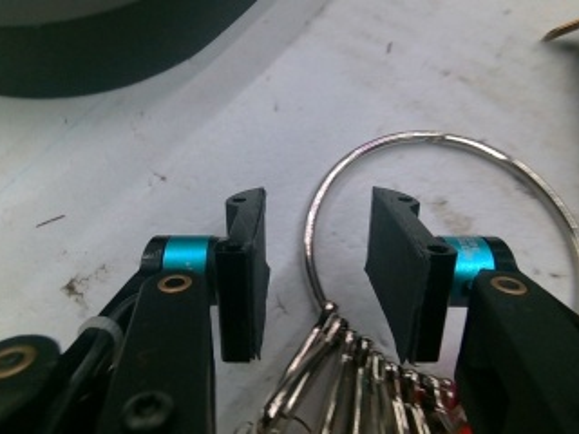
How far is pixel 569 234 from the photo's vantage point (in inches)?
5.07

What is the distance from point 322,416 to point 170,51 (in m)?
0.124

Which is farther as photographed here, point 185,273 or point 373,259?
point 373,259

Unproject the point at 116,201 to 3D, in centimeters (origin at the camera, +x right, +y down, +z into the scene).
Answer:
(-5.3, -0.5, 12.0)

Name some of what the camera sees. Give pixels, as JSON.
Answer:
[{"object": "key ring", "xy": [312, 228]}]

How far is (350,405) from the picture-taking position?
9.6 centimetres

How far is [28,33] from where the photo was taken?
107 millimetres

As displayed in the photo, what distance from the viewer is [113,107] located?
0.133 metres

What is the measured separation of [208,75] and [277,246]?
69 millimetres

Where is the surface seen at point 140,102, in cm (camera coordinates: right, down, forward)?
(-5.1, -4.0, 13.4)

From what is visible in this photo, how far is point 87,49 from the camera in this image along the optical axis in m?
0.117

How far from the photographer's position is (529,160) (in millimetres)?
138

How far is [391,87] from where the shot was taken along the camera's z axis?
0.145 metres

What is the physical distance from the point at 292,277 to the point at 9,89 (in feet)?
0.364

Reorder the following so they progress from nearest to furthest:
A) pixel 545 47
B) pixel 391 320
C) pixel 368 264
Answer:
pixel 391 320 < pixel 368 264 < pixel 545 47

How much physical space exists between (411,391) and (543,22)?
16.2 centimetres

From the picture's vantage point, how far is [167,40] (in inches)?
5.13

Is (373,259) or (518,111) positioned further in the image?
(518,111)
